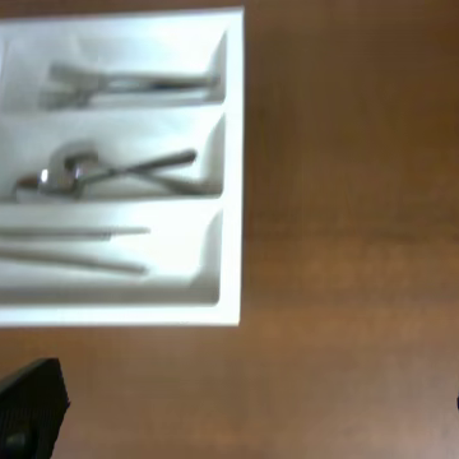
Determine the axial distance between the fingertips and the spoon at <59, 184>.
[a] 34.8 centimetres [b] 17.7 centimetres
a
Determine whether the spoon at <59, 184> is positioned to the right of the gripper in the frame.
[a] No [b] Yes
a
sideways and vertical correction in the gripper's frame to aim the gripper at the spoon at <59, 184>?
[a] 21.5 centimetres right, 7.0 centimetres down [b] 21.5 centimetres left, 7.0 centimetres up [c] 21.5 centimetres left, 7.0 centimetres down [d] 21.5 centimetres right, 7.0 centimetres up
c
